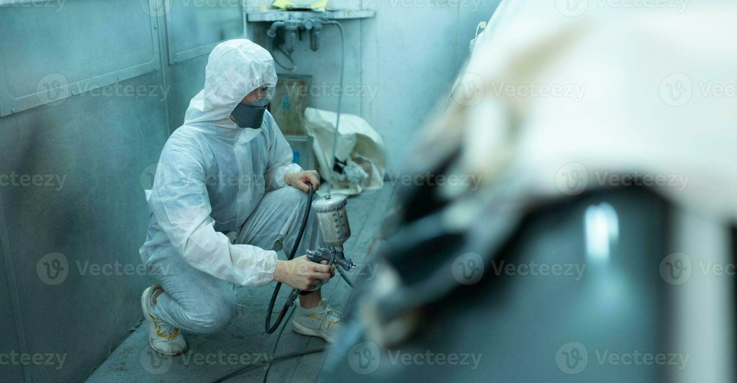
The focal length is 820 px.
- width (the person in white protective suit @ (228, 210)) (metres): 0.49
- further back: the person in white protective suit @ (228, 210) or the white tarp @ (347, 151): white tarp
